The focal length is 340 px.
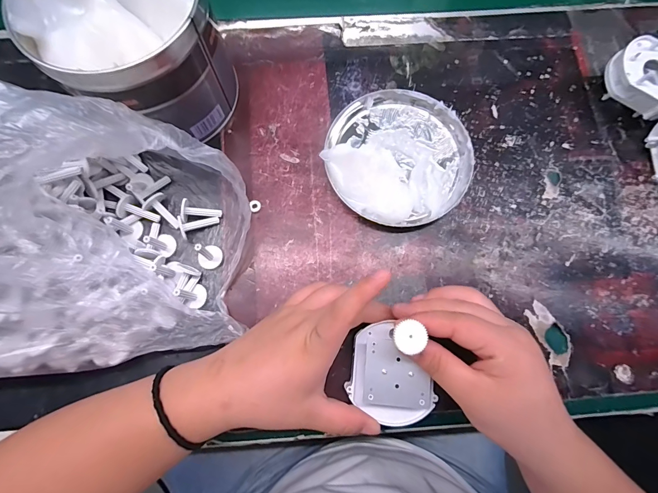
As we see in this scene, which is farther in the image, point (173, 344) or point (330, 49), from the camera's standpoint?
point (330, 49)

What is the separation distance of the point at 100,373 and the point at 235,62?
298 millimetres

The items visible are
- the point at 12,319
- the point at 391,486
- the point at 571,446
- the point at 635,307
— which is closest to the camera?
the point at 571,446

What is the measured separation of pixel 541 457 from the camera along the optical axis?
0.640 feet

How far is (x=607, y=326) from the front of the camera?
27.5cm

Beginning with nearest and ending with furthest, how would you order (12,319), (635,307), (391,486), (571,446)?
(571,446) < (12,319) < (635,307) < (391,486)

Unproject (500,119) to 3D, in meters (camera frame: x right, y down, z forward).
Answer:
(0.163, -0.121, 0.319)

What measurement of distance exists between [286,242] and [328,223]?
0.133 feet

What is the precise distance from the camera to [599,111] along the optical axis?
12.71 inches

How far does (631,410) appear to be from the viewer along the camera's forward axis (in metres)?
0.262

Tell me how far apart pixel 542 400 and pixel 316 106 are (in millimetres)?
289

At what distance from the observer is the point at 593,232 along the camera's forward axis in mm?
292

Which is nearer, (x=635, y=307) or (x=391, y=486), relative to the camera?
(x=635, y=307)

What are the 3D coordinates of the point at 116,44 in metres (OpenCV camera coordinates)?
(-0.164, -0.155, 0.259)

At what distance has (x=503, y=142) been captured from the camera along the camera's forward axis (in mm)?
314

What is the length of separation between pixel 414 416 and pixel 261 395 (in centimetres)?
11.0

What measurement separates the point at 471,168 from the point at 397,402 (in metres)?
0.204

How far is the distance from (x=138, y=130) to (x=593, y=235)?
37.1cm

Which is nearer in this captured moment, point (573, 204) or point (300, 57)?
point (573, 204)

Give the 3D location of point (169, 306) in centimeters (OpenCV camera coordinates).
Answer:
(-12.0, 4.5, 25.2)

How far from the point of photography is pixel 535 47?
1.103 feet

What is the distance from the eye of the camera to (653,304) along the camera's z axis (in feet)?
0.918

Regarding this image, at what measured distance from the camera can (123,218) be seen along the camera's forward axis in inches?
11.13
